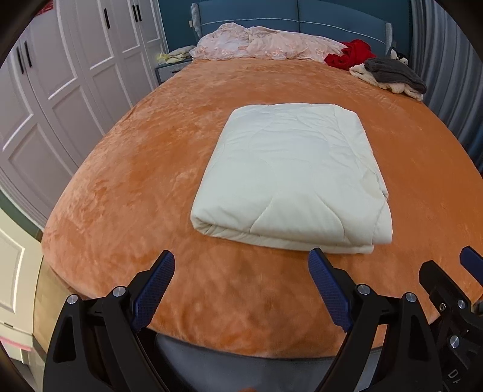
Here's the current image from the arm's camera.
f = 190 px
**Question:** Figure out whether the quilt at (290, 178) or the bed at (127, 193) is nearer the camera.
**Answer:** the quilt

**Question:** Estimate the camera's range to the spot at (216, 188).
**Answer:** roughly 21.7 centimetres

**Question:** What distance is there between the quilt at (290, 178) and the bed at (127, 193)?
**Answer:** roughly 32.4 centimetres

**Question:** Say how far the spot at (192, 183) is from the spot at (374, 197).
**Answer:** roughly 29.5 centimetres

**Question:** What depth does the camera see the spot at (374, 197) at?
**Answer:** roughly 17.1 centimetres

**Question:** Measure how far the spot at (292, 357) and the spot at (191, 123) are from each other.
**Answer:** roughly 56.3 centimetres

